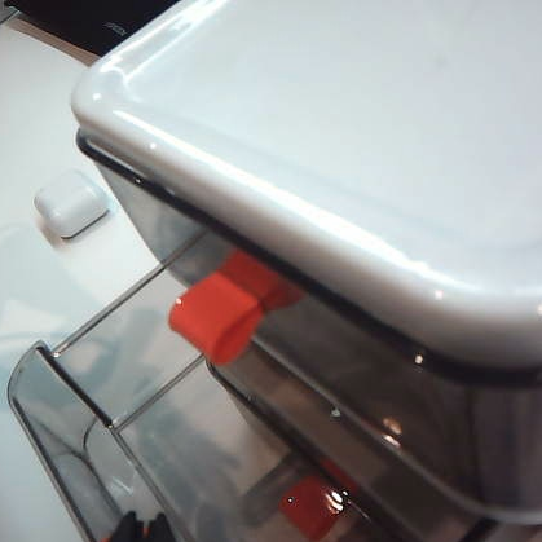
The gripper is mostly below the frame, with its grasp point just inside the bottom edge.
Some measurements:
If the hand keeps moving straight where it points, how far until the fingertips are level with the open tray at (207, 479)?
109 millimeters
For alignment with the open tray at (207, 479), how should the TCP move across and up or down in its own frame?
right 9 millimeters / down 106 millimeters
